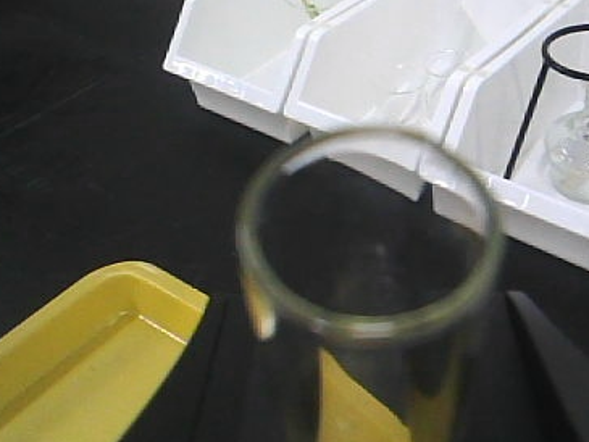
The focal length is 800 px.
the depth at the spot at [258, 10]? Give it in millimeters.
831 mm

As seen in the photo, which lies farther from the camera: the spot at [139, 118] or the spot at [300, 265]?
The spot at [139, 118]

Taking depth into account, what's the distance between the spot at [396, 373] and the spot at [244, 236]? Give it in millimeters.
22 mm

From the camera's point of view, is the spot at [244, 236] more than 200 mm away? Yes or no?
No

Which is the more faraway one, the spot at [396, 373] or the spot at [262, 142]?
The spot at [262, 142]

